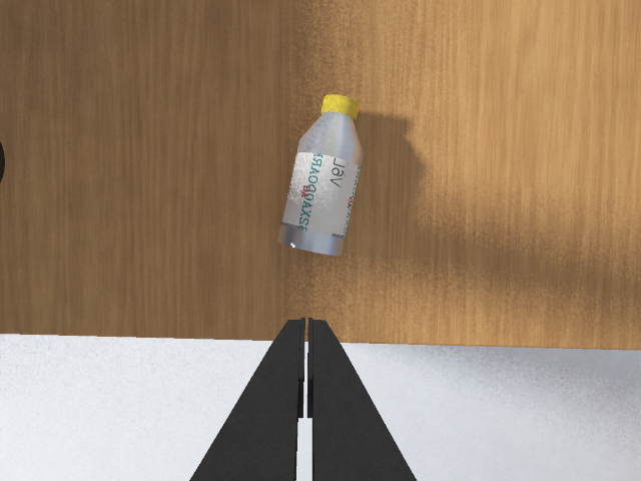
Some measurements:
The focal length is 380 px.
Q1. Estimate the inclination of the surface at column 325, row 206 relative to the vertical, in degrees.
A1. 77

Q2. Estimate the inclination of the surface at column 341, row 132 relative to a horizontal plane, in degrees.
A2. 33

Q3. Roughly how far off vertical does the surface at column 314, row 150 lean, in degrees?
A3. 66

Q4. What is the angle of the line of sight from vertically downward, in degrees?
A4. 3

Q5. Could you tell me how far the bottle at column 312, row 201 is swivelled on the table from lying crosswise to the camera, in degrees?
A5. 78

